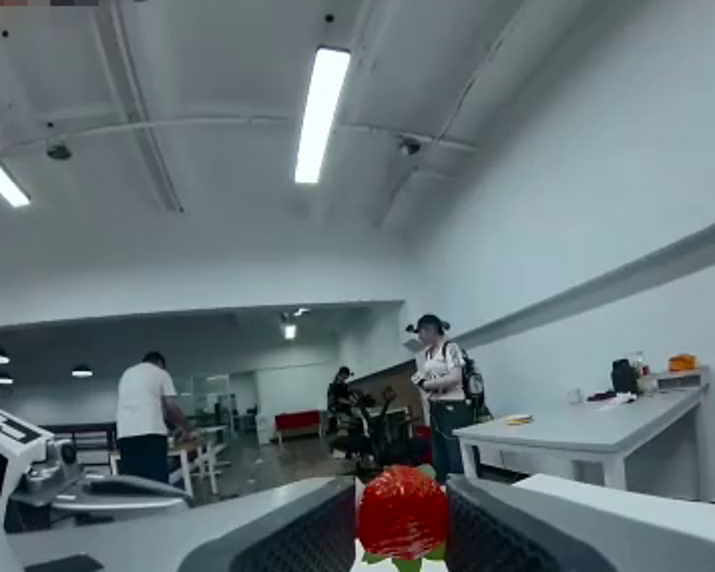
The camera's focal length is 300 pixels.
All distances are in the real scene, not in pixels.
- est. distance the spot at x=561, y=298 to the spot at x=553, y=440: 4.3 feet
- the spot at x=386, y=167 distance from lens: 10.5 feet
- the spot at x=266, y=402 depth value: 18.4 feet
